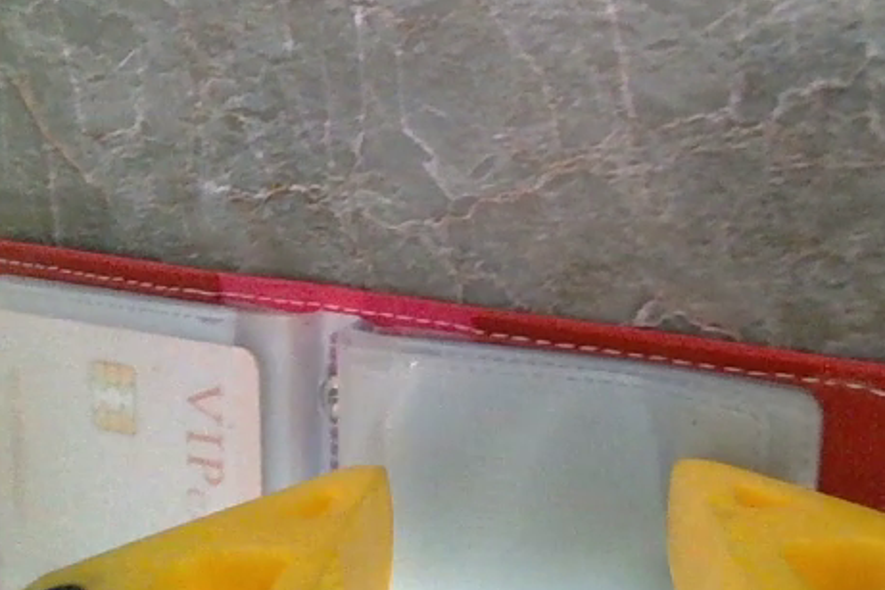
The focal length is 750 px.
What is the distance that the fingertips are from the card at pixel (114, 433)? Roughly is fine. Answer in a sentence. The fingertips are 7 centimetres from the card at pixel (114, 433).
